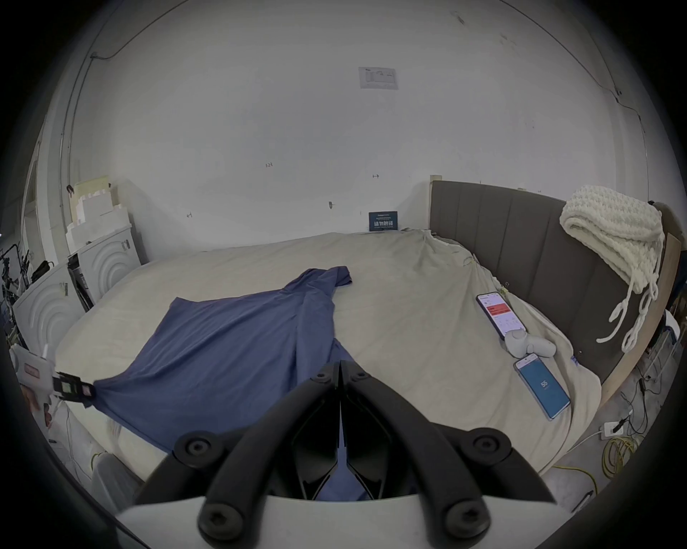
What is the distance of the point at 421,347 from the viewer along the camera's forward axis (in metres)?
0.377

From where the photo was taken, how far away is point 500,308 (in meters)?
0.424

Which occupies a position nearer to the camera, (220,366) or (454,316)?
(220,366)

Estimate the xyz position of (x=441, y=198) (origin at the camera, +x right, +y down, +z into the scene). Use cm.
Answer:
(49.8, -39.3, 91.7)

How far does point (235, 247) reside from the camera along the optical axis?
113.2 centimetres

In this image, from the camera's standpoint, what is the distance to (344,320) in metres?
0.479

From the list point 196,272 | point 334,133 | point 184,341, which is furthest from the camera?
point 334,133

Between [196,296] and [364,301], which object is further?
[196,296]

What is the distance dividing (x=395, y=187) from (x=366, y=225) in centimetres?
29.1

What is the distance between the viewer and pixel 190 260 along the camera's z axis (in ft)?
3.231

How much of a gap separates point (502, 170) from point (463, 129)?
42.2cm

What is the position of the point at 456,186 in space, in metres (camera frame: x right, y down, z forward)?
(0.501, -0.393, 0.760)

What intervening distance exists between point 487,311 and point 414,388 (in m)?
0.295

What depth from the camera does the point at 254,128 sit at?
0.915 meters

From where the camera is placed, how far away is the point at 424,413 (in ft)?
0.843

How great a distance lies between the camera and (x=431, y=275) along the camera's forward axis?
0.616 meters

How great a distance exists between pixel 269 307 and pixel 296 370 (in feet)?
0.736

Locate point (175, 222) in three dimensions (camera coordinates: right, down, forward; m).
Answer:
(-1.223, -0.385, 1.111)

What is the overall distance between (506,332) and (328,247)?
0.802 meters

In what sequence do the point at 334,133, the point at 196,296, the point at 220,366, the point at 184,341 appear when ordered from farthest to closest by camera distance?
the point at 334,133, the point at 196,296, the point at 184,341, the point at 220,366

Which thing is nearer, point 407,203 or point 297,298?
point 297,298

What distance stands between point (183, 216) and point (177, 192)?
0.596 feet

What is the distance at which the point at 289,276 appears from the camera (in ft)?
2.310
